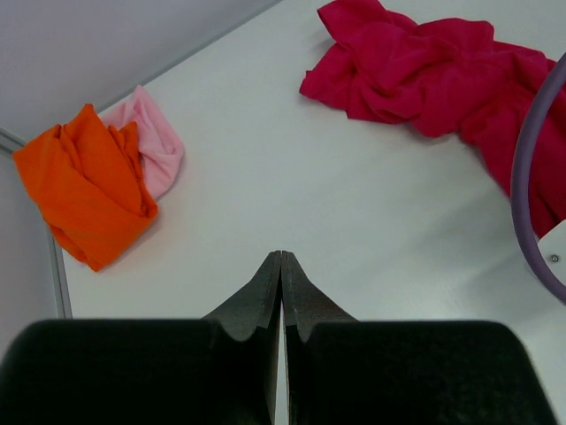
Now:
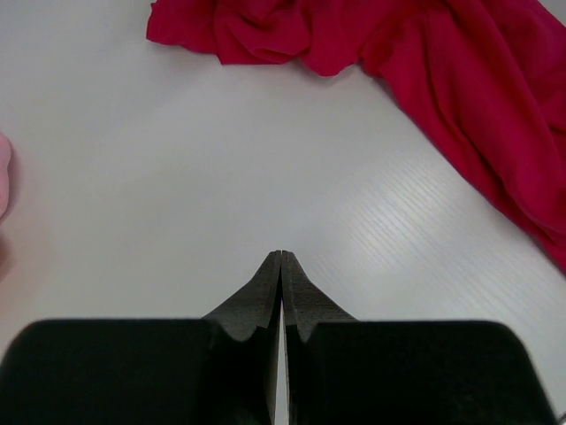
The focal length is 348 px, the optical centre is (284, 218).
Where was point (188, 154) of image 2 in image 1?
[309, 176]
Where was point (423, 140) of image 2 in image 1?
[503, 198]
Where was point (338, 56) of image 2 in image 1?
[441, 123]
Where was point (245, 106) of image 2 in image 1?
[360, 149]
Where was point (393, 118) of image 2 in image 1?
[480, 177]
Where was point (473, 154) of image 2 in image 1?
[548, 216]
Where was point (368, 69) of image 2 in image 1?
[464, 138]
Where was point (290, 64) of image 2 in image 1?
[402, 125]
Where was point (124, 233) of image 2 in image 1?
[246, 223]
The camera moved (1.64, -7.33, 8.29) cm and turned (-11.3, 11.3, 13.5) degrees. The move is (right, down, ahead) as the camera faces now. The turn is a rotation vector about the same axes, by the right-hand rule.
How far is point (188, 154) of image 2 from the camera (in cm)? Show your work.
In image 1: (309, 176)
Lens distortion: small
Without the rotation = (309, 176) rotated by (11.3, -11.3, -13.5) degrees = (221, 107)
Shift in y = 107 - 154 = -47 px
Pixels from centre = 107 - 218 = -111 px
Depth = (focal length * move down - pixels from centre * move ahead) / shift = (348 * (-7.33) - (-111) * 8.29) / (-47) = (-2550.84 - (-920.19)) / (-47) = -1630.65 / (-47) = 34.7 cm
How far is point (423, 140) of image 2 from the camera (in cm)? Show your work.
In image 1: (503, 198)
Lens distortion: small
Without the rotation = (503, 198) rotated by (11.3, -11.3, -13.5) degrees = (407, 92)
Shift in y = 92 - 140 = -48 px
Pixels from centre = 92 - 218 = -126 px
Depth = (focal length * move down - pixels from centre * move ahead) / shift = (348 * (-7.33) - (-126) * 8.29) / (-48) = (-2550.84 - (-1044.54)) / (-48) = -1506.3 / (-48) = 31.4 cm
